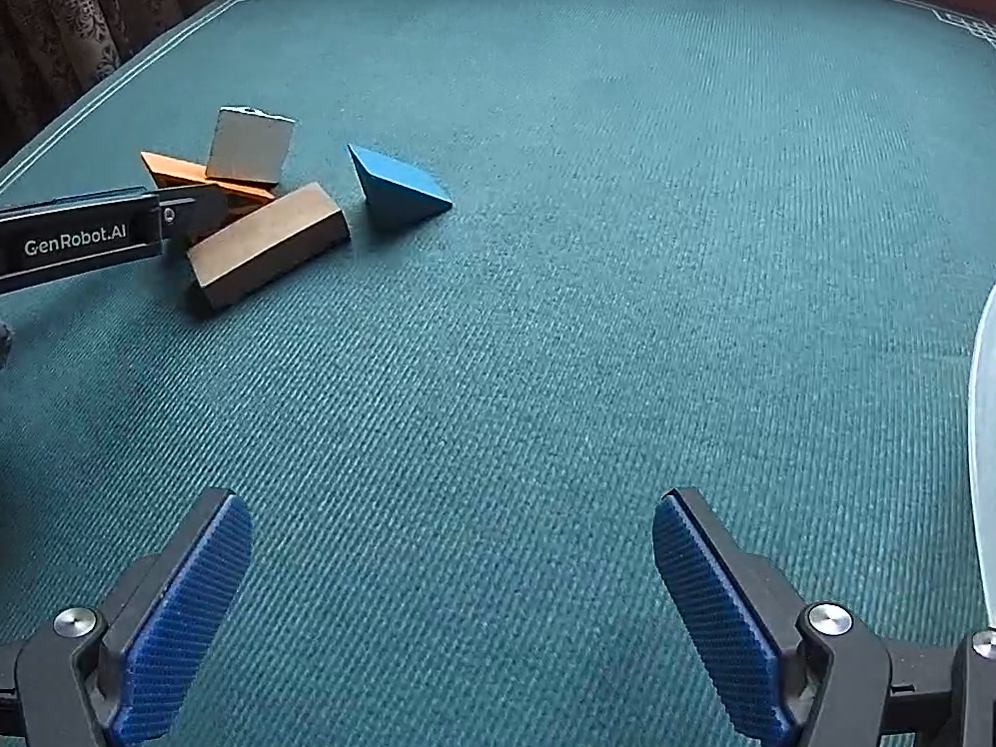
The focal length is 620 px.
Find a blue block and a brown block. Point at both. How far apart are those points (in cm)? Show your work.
Blue block: pixel (405, 196), depth ≈ 22.2 cm
Brown block: pixel (255, 250), depth ≈ 21.5 cm
Difference across the image ≈ 5.8 cm
Depth difference = 22.2 − 21.5 = 0.7 cm
Total distance = √(difference across the image² + depth difference²) = √(5.8² + 0.7²) = 5.8 cm
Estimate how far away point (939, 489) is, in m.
0.125
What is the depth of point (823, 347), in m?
0.164
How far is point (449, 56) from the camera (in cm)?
33.0
